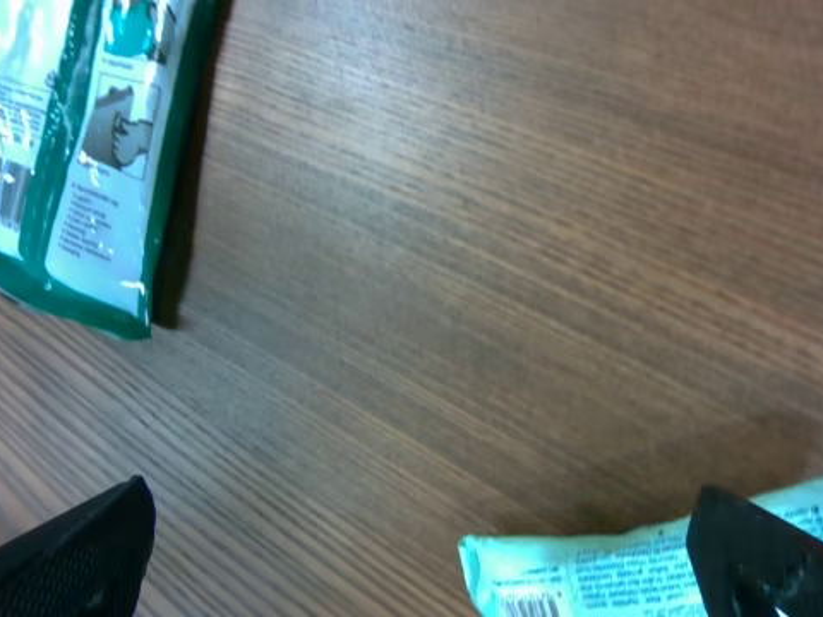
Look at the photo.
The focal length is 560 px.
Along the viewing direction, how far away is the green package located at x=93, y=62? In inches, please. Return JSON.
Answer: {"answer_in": 9.9}
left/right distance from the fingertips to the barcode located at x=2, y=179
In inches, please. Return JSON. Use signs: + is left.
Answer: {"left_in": 8.1}
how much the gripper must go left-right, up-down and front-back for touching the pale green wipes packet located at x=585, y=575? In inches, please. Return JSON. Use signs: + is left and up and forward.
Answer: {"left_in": -1.9, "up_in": -2.7, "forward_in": 1.7}
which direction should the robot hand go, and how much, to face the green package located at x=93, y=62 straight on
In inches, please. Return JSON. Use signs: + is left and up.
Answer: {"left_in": 5.9, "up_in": 2.7}
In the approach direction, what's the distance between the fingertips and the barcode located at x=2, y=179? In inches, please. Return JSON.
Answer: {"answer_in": 7.8}
